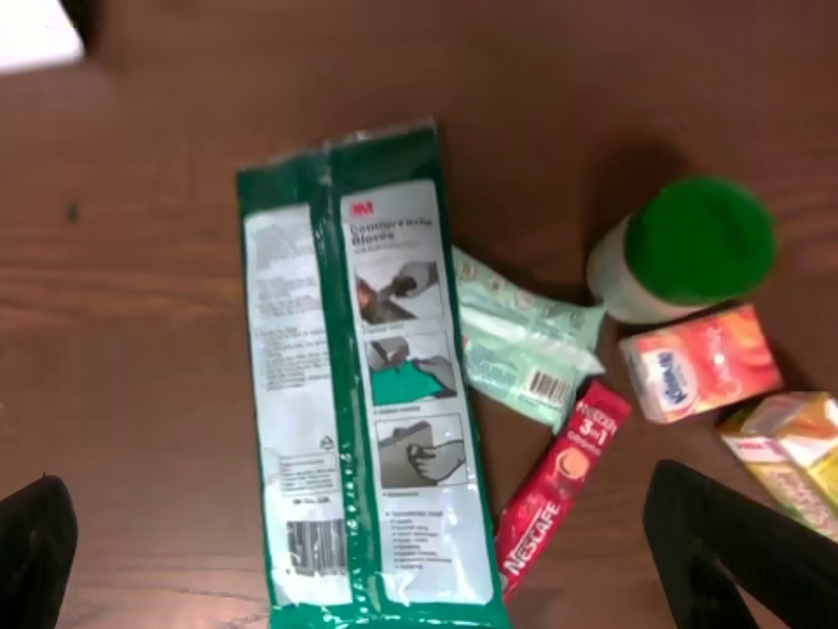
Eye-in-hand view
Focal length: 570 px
### Which direction, right or left, must x grow across the image so that the barcode near (315, 539) gets a smaller x than the pale green packet near (529, 334)?
Right.

### If the photo were flipped upside down, which of the pale green packet near (529, 334) or the package near (377, 525) would end up nearer the top edge?
The package.

### Answer true or false: the pale green packet near (529, 334) is to the left of the barcode near (315, 539).
False.

### If the items were listed from top to bottom as they appear in the image, would the barcode near (315, 539) come after the pale green packet near (529, 334)?
Yes.

